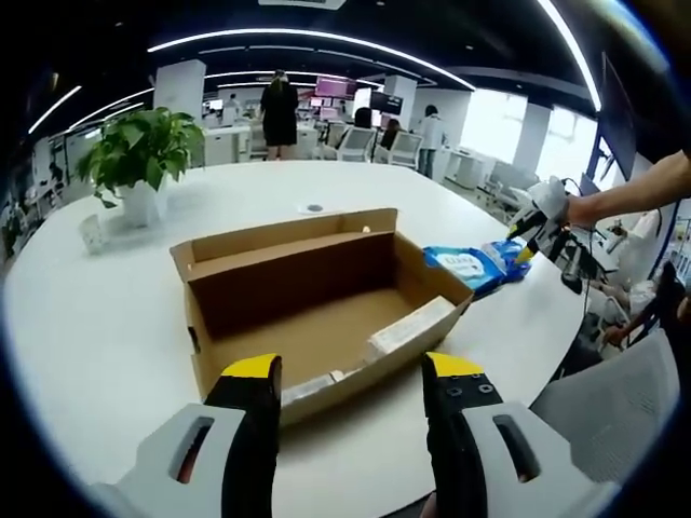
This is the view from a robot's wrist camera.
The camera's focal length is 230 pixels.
What is the Euclidean distance between the emptied shoe box at <313, 308> and pixel <434, 164>?
A. 395 cm B. 1426 cm C. 2709 cm D. 751 cm
=> A. 395 cm
What is the Euclidean distance between pixel <499, 303> and pixel <280, 96>?
A. 187 cm B. 289 cm
=> B. 289 cm
What is the Euclidean distance between pixel <322, 445> and pixel <310, 64>?
A. 351 cm B. 685 cm
=> B. 685 cm
What is the Euclidean distance between pixel <478, 422> and pixel <505, 186>?
A. 236 cm B. 435 cm C. 128 cm D. 69 cm
=> B. 435 cm
I'm trying to figure out if pixel <499, 303> or the emptied shoe box at <313, 308> is closer to the camera. Which?
A. pixel <499, 303> B. the emptied shoe box at <313, 308>
=> B. the emptied shoe box at <313, 308>
From where this photo was taken, how far away is pixel <434, 164>?
A. 757 cm B. 168 cm C. 357 cm D. 79 cm
=> C. 357 cm
